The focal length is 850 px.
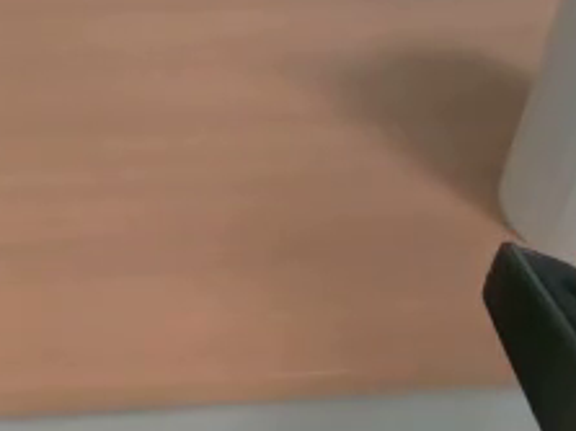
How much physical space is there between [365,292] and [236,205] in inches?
4.29

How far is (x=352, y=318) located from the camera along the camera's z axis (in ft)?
1.56

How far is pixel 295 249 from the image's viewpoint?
0.52 meters

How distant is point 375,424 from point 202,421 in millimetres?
101

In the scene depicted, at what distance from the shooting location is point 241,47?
2.468 feet

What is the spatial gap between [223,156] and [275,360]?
0.664 feet

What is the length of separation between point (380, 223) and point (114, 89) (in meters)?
0.25

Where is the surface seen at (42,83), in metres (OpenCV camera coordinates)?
(-0.199, -0.107, 0.666)

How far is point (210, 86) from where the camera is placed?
2.244 ft

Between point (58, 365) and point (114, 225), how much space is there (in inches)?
4.95

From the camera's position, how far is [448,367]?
1.486 feet

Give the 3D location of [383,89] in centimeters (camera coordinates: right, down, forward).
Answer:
(7.0, -9.8, 70.8)

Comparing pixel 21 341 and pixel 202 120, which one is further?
pixel 202 120

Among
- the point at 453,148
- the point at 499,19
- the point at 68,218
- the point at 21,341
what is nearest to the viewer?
the point at 21,341

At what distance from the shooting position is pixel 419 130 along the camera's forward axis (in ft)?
2.15

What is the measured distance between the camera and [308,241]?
1.733 ft

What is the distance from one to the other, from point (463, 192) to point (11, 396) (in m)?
0.33

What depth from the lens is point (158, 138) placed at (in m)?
0.61

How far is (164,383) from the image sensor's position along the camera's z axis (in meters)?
0.42

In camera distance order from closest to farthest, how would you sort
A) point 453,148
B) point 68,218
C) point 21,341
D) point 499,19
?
point 21,341 → point 68,218 → point 453,148 → point 499,19

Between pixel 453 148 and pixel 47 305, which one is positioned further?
pixel 453 148

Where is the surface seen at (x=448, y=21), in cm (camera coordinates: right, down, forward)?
(13.7, -17.2, 82.0)
